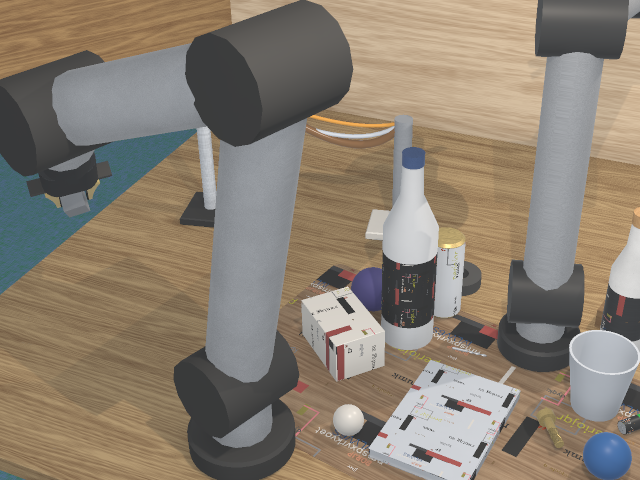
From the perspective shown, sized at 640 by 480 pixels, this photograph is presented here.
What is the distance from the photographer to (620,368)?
1.24 m

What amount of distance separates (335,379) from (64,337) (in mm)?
414

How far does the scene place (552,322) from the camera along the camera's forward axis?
4.184ft

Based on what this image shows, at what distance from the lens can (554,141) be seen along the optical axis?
3.783ft

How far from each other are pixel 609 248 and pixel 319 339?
0.55m

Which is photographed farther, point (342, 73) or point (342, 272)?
point (342, 272)

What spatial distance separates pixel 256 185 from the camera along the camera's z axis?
35.15 inches

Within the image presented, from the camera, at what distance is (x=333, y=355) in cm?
128.2

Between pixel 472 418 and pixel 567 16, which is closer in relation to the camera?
pixel 567 16

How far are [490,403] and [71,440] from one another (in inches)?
21.60

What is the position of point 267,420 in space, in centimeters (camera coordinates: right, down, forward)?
(-6.5, 22.3, 115.9)

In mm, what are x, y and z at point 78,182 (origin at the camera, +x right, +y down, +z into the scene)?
(-295, -70, 1149)

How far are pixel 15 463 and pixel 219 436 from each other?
0.925 ft

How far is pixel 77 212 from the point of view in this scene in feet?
4.16

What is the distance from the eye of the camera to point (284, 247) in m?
0.97

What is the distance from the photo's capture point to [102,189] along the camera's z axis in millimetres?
3282

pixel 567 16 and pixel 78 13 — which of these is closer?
pixel 567 16

